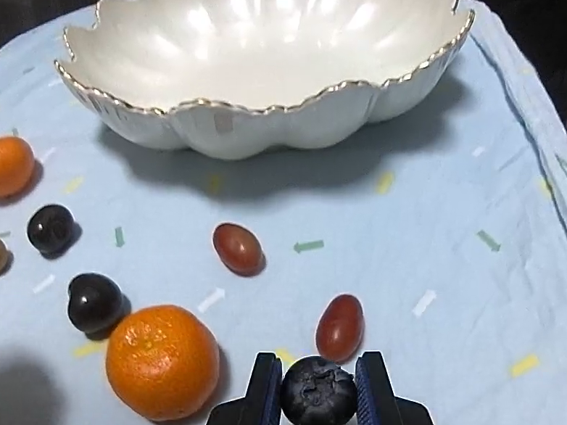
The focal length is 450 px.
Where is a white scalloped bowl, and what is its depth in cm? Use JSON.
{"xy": [240, 58], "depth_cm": 33.4}
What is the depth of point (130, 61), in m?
0.31
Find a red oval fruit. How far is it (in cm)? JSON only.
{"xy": [341, 326], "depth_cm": 17.6}
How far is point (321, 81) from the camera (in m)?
0.30
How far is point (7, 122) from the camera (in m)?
0.31
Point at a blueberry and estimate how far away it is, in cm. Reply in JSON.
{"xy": [317, 392], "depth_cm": 11.4}
